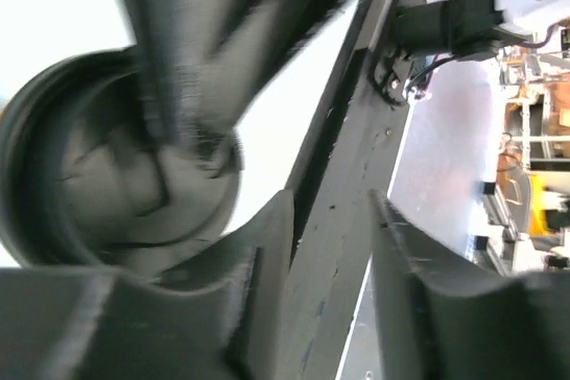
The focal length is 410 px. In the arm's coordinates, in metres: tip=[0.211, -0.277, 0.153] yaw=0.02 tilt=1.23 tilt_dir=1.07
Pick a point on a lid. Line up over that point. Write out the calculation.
Lid: at (57, 179)
Where the gripper would land: (131, 194)
Gap right in the image ≈ -0.075 m
Gap up in the image ≈ 0.007 m
Image right, in the arm's axes = (cos(yaw), sin(yaw)) = (cos(0.02), sin(0.02)) = (1.000, 0.020)
Image up, in the arm's axes = (-sin(yaw), cos(yaw)) = (-0.020, 1.000)
Move = gap right * image right + gap up * image up = -0.075 * (1.000, 0.020) + 0.007 * (-0.020, 1.000) = (-0.075, 0.005) m
Target = tip + move = (0.211, -0.277) + (-0.075, 0.005) = (0.136, -0.272) m
Length of the move = sqrt((-0.075)^2 + 0.005^2) = 0.075 m
Lined up to begin with (within 0.02 m)? 0.075 >= 0.02, so no
